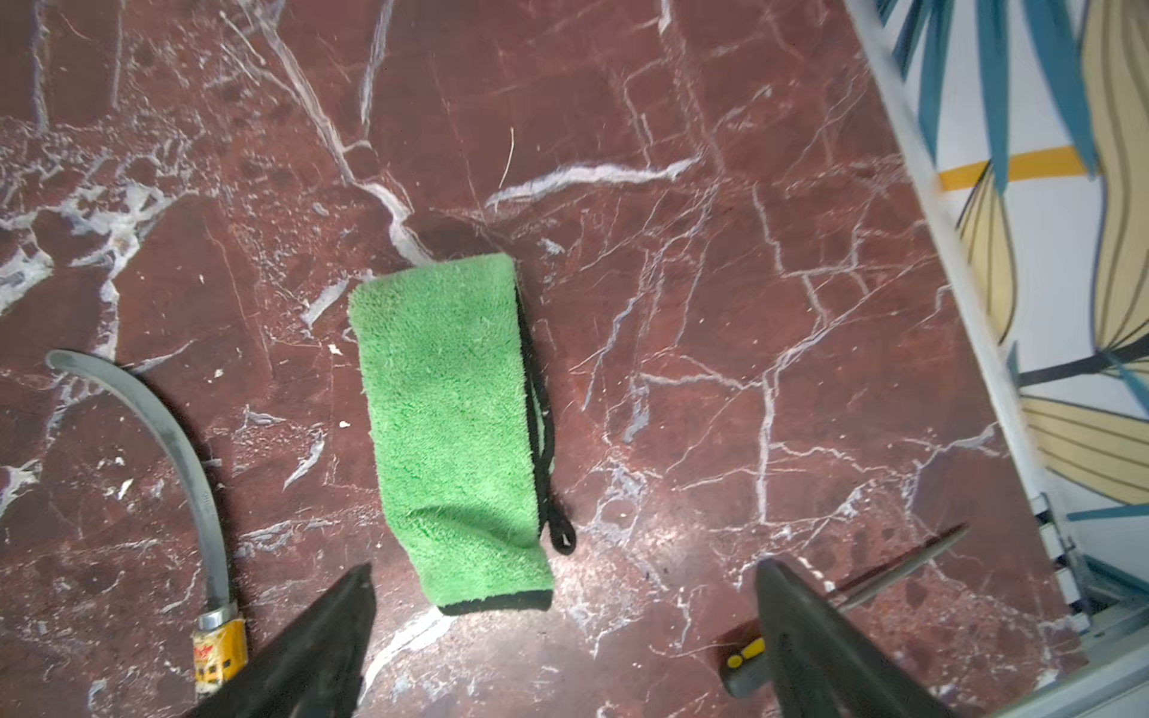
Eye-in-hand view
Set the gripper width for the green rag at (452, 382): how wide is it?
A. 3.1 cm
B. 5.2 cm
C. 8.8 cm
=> C.
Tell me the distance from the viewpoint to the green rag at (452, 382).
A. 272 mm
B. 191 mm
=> B.
